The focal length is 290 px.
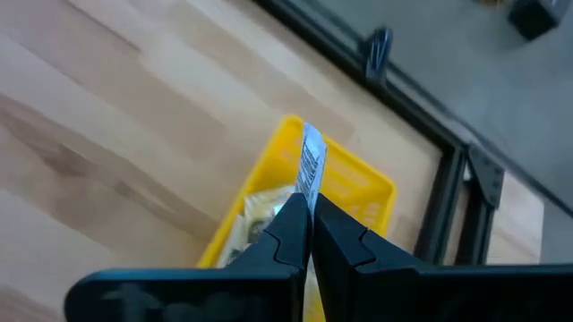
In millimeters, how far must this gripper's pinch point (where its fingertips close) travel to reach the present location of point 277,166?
157

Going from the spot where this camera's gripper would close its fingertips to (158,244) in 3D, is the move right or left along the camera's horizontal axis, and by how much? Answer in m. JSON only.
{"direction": "left", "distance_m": 0.105}

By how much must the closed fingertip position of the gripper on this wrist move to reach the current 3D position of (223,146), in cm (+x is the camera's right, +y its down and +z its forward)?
(-6.5, -3.0, 14.9)

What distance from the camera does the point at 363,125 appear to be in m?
0.325

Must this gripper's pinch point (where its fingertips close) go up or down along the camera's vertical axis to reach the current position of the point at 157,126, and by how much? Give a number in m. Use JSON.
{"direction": "up", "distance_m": 0.046}

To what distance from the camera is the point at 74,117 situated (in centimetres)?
22.0

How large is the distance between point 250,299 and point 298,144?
0.703 feet

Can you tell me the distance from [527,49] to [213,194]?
9.710 ft

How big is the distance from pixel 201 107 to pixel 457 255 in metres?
0.305

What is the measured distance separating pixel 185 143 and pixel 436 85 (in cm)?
183.9

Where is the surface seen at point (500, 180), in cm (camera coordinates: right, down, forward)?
(25.9, 2.5, 34.8)

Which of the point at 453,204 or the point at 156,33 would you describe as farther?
the point at 453,204

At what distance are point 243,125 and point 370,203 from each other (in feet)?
0.436

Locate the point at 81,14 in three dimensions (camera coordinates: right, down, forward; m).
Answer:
(-0.173, -0.122, 0.244)

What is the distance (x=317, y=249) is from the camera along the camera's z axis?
0.090 meters

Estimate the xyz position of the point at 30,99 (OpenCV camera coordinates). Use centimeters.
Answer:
(-18.8, -4.4, 21.3)

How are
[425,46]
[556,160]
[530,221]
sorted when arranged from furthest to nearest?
[556,160], [425,46], [530,221]

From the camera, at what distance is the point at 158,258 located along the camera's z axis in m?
0.214

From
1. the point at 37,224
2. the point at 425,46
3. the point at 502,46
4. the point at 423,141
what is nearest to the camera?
the point at 37,224

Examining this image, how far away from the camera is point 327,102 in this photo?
31.5 centimetres

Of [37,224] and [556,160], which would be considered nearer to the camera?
[37,224]

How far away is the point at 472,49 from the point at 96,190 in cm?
240.9

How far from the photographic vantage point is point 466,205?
13.24 inches

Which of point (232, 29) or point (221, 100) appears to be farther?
point (232, 29)

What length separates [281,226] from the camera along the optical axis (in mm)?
78

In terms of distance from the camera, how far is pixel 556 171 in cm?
194.3

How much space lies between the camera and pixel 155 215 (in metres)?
0.222
